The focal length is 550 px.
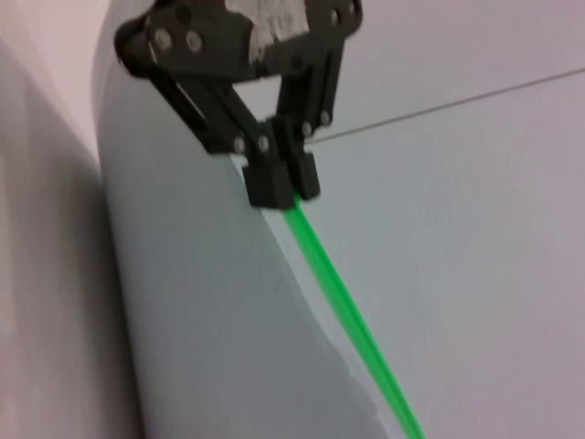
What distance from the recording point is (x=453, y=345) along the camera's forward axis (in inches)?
15.91

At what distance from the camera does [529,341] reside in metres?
0.399

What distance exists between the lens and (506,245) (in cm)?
44.1

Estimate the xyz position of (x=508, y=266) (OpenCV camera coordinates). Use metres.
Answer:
(0.162, 0.035, 0.431)

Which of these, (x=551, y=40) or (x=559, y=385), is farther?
(x=551, y=40)

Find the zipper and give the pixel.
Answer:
(347, 321)

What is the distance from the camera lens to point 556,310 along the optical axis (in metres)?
0.409

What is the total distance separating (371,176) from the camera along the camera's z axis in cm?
48.7

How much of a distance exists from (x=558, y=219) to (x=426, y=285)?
0.402 feet

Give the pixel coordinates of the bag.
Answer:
(202, 321)

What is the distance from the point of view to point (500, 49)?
21.33 inches

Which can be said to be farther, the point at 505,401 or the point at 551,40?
the point at 551,40

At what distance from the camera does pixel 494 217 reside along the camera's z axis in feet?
1.492

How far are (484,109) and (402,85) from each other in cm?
7.9

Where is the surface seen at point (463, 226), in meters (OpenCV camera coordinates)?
(0.135, 0.005, 0.454)

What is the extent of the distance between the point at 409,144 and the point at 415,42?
0.396ft

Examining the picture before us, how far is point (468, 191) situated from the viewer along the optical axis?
0.470 metres

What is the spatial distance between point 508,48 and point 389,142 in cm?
15.9
